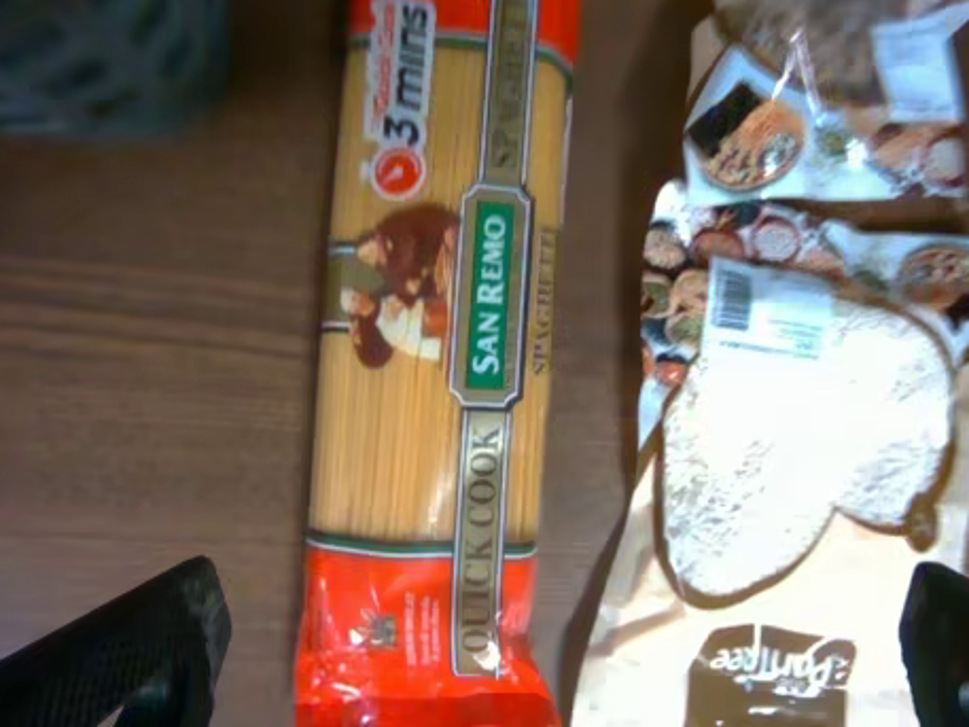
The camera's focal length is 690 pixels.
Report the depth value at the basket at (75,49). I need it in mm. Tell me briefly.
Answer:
Around 177 millimetres.
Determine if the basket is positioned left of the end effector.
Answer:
yes
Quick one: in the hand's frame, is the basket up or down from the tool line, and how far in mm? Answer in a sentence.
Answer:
Nudge it 67 millimetres up.
